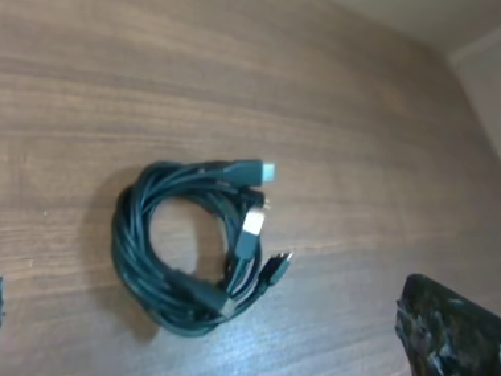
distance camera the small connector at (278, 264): Around 29.0 centimetres
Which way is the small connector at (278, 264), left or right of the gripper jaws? Right
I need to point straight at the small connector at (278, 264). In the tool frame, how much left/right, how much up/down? Right 5.0 centimetres / down 13.1 centimetres
